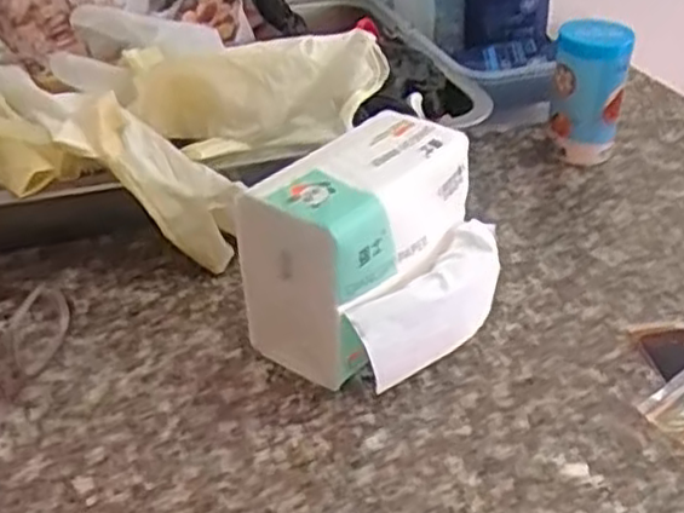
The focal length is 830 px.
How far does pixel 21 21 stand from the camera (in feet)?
1.762

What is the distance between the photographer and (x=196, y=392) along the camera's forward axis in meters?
0.397

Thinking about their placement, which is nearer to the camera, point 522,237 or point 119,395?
point 119,395

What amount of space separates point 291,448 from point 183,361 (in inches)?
3.19

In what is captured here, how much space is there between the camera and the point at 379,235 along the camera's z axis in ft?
1.209

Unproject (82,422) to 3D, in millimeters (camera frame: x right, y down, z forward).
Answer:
(-117, 75, 382)

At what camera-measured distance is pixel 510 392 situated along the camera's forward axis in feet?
1.292

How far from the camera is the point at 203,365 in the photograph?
0.412m

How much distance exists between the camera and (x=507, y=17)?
25.80 inches

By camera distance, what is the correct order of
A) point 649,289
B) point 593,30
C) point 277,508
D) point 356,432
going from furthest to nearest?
point 593,30
point 649,289
point 356,432
point 277,508

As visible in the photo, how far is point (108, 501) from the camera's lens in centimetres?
34.5

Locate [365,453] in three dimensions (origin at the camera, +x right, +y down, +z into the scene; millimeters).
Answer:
(10, 86, 364)

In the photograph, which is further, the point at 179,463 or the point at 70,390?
the point at 70,390

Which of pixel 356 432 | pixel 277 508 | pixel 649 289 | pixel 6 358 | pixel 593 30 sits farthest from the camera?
pixel 593 30

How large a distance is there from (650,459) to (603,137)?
0.906 feet

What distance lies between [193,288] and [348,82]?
6.04 inches

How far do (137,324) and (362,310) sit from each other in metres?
0.134

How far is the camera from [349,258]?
1.172 ft

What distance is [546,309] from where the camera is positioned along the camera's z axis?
1.462 feet

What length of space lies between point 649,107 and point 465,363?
346 mm

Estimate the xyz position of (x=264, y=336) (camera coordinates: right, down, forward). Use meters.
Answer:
(-0.038, 0.039, 0.410)

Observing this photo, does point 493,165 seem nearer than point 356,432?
No

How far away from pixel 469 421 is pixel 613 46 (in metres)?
0.281
